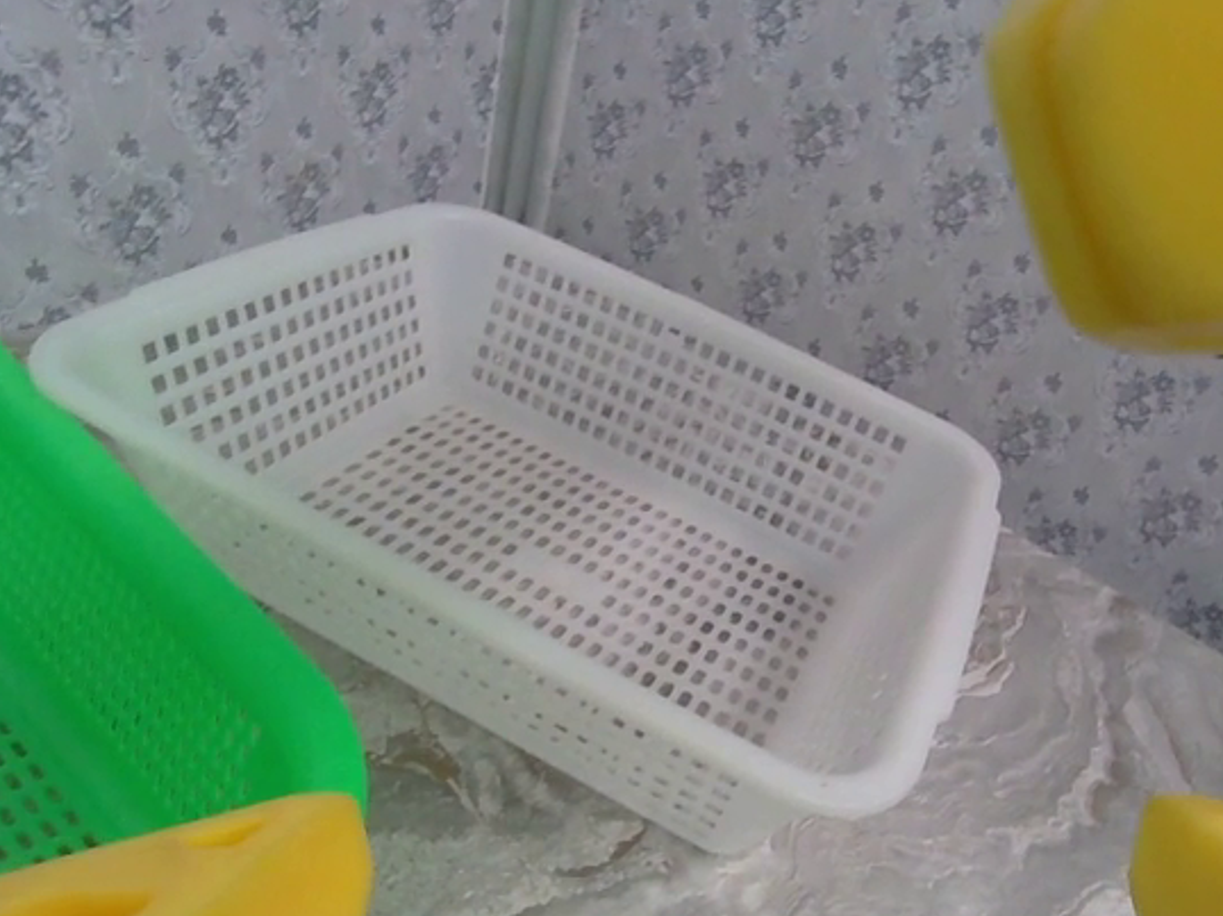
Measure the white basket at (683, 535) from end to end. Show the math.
Physical span ~ 34.9 cm
Edge pixels: (126, 297), (955, 698)
Apparent span = sqrt((955 - 126)**2 + (698 - 297)**2) = 921 px
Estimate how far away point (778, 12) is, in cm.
61.8
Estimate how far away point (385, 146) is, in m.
0.65
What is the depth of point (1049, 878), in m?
0.39
